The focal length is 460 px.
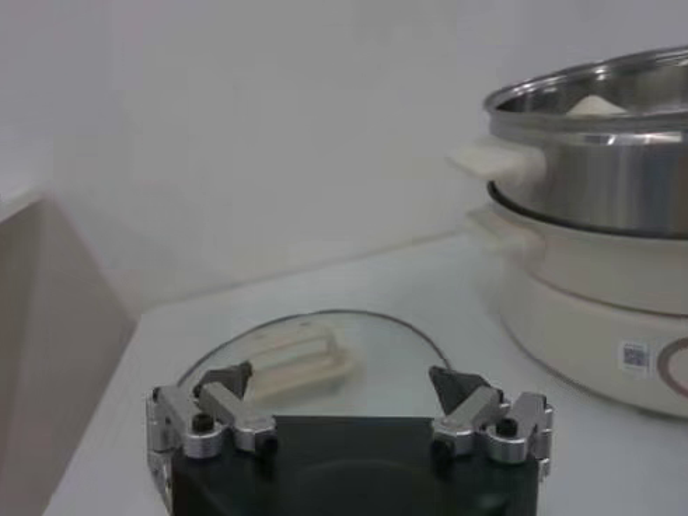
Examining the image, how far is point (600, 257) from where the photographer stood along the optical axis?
30.6 centimetres

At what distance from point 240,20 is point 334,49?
0.116 m

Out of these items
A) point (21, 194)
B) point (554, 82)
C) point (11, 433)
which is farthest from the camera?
point (11, 433)

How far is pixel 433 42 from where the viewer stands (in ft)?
1.889

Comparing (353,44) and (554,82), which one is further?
(353,44)

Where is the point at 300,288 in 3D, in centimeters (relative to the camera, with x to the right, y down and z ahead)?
(-6.0, 4.1, 62.6)

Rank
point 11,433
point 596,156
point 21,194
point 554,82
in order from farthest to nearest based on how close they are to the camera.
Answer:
point 11,433
point 21,194
point 554,82
point 596,156

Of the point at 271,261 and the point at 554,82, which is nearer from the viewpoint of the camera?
the point at 554,82

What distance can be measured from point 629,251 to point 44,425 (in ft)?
2.735

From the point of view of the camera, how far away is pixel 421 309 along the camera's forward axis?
1.724 ft

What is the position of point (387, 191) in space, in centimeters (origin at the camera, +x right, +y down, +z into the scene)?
(6.0, -9.2, 64.6)

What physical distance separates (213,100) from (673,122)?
0.481m

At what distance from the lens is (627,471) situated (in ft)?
1.016

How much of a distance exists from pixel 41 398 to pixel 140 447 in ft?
1.357

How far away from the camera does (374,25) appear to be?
559mm

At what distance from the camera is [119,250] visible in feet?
2.061

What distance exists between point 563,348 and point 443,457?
266mm

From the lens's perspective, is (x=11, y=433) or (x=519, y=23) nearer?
(x=519, y=23)

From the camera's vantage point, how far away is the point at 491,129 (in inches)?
14.55

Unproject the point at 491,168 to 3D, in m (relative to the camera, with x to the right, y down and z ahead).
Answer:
(0.100, -0.061, 0.320)

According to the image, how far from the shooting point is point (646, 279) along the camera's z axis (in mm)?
294

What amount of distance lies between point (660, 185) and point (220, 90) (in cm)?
47.7

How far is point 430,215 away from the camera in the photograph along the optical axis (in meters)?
0.669
